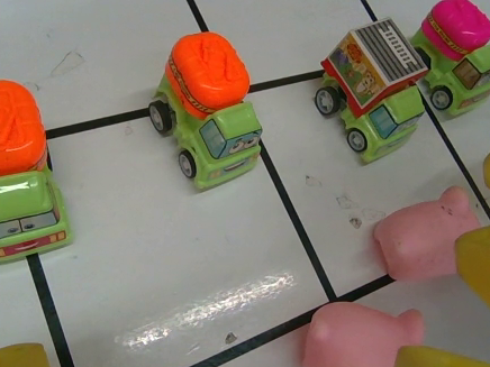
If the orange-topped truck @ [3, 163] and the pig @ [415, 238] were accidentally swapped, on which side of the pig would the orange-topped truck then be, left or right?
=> right
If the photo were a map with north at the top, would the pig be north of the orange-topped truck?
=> no
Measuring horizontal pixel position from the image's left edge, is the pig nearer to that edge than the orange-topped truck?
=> no
